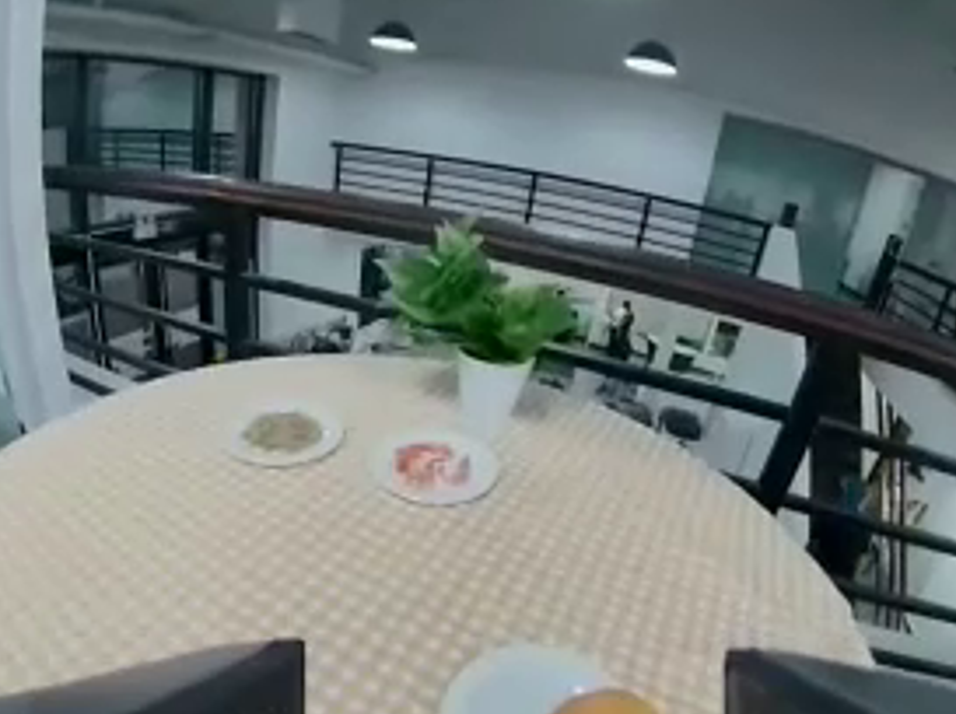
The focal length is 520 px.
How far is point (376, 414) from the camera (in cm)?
70.7
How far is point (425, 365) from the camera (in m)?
0.875
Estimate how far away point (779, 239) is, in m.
5.747
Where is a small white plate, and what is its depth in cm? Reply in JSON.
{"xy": [463, 446], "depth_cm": 66.4}
